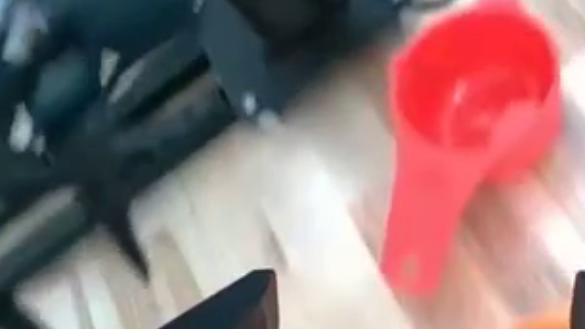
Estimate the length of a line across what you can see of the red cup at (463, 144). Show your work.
True size ≈ 7.5 cm
Endpoints: (395, 141), (550, 148)
Size in pixels = sqrt((550 - 395)^2 + (148 - 141)^2) = 155 px
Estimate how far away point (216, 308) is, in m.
0.087
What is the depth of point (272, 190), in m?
0.365
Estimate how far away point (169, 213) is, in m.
0.390
